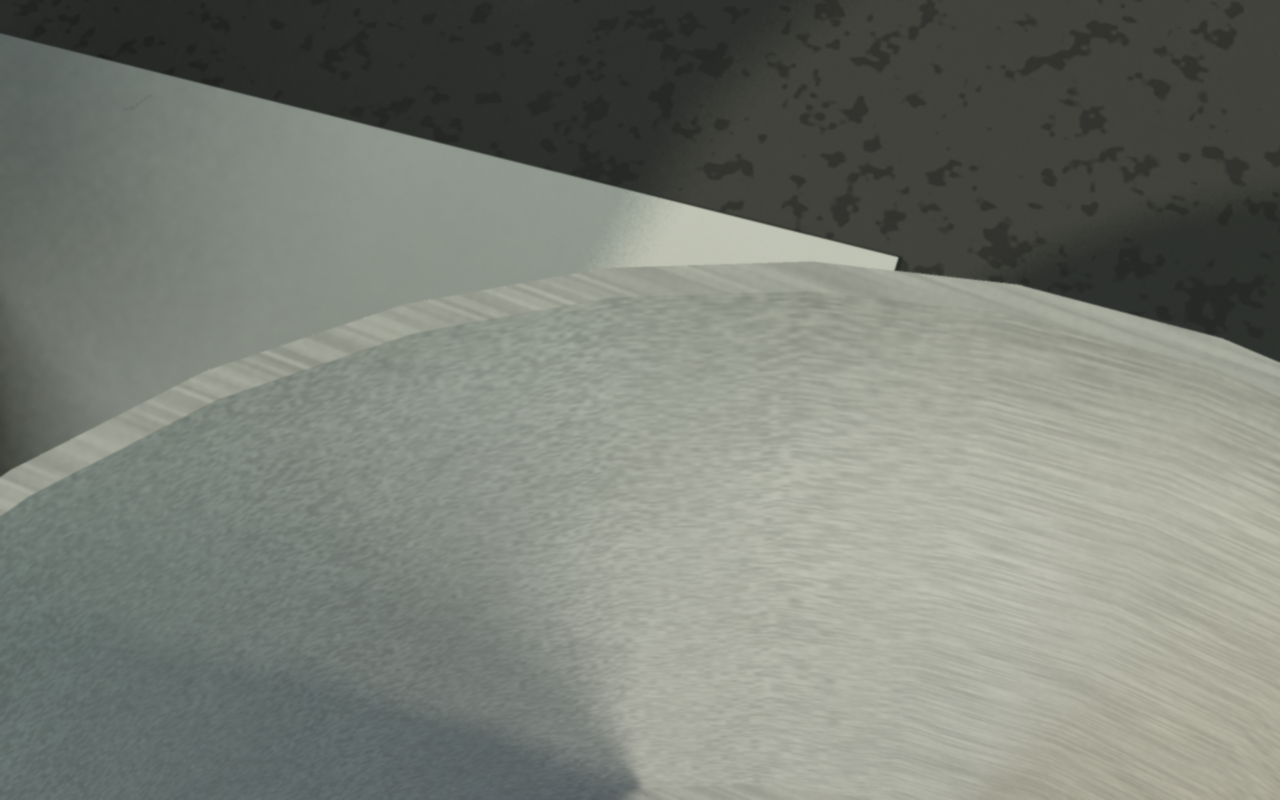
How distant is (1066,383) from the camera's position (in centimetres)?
19.1

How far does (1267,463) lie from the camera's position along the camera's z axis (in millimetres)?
189

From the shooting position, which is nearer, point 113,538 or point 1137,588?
point 113,538

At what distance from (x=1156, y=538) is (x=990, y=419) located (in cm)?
2.1

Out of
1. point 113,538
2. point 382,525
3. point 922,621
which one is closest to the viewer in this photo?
point 113,538

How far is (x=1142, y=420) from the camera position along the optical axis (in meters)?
0.192

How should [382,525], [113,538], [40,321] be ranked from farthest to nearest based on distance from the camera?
[40,321]
[382,525]
[113,538]

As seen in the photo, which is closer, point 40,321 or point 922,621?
point 922,621

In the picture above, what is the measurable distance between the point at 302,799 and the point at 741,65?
0.147 meters

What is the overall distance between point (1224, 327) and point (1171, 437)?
0.134 metres

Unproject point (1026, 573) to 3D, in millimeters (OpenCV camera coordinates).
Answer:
(39, 17, 221)

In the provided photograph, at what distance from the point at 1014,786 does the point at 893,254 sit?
0.093 meters

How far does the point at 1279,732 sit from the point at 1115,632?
0.019m

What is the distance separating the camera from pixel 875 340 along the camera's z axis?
0.628 ft

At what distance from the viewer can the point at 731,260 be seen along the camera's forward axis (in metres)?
0.326

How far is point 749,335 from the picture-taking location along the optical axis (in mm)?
192

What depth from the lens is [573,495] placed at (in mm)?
214

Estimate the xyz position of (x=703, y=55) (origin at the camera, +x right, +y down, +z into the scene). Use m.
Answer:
(0.010, -0.054, 0.347)

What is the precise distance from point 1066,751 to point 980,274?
0.311ft

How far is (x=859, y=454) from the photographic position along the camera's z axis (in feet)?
0.683

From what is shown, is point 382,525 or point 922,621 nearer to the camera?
point 382,525

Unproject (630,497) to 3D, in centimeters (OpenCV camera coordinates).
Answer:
(-0.1, 1.0, 21.6)

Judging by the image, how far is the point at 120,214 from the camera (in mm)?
331
